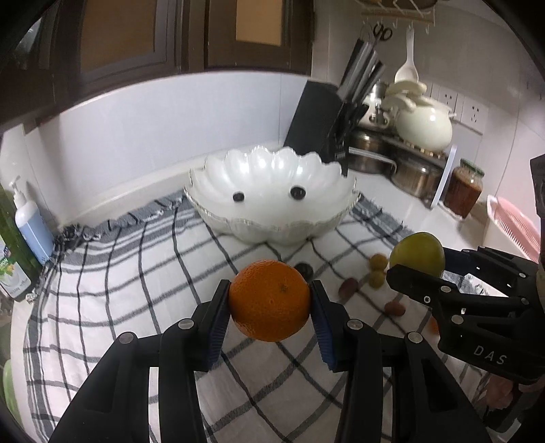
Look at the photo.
Tell me the distance from the camera to the surface at <263, 262>. Reply in plain English.
The camera is 11.3 cm from the surface at <263, 262>.
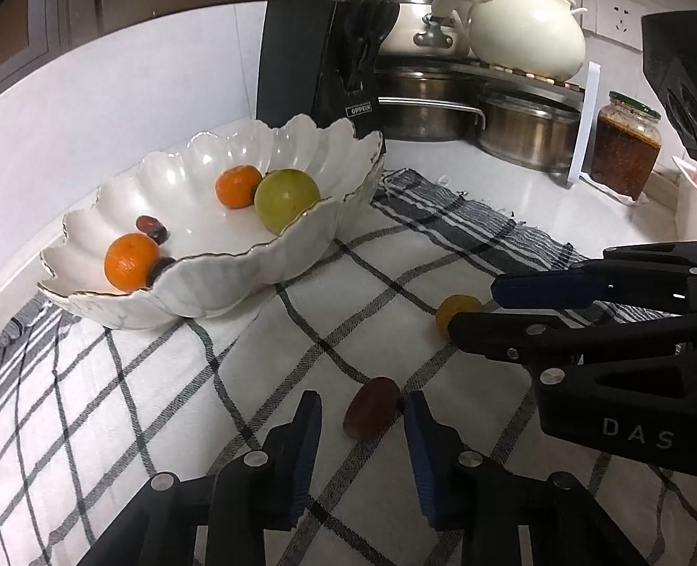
Tell me the distance from the camera to the surface at <415, 538>. Reply in plain English.
The camera is 9.1 cm from the surface at <415, 538>.
